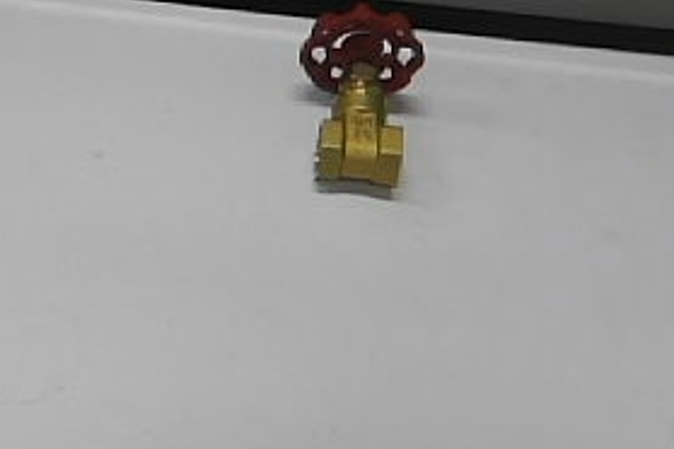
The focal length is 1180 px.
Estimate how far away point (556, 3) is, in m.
0.559
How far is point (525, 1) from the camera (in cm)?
55.9
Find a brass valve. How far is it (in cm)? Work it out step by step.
Pixel: (361, 54)
Edge pixels: (336, 180), (372, 10)
Apparent size = √((372 - 336)² + (180 - 10)²) = 174 px
Physical size ≈ 7.2 cm
Distance = focal length · physical size / apparent size = 1180 · 7.2 / 174 = 48.8 cm
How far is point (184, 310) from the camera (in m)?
0.434
